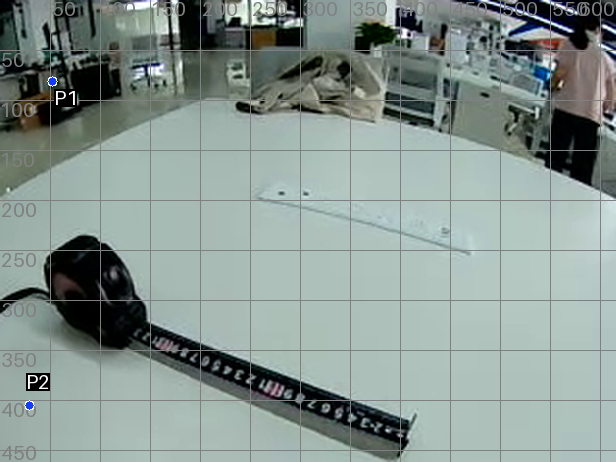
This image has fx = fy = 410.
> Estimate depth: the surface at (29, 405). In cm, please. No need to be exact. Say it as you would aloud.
twenty-four centimetres
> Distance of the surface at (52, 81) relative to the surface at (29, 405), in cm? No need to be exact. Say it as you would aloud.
five hundred nine centimetres
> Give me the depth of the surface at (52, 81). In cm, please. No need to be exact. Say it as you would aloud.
four hundred centimetres
